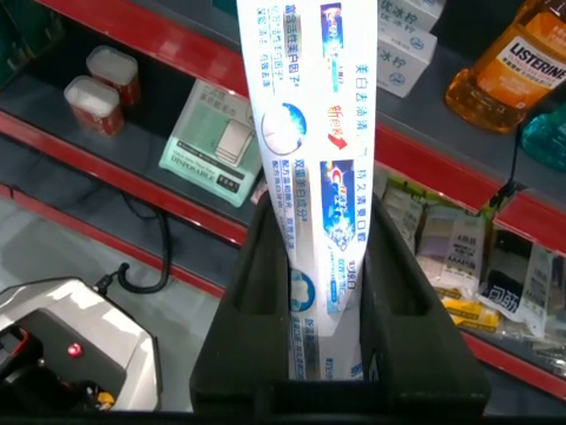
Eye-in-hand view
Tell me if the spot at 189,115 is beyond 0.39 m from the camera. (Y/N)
Y

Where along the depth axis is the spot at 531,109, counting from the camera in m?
0.365 m

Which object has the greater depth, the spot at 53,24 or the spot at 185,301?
the spot at 185,301

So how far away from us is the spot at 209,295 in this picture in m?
1.164 m

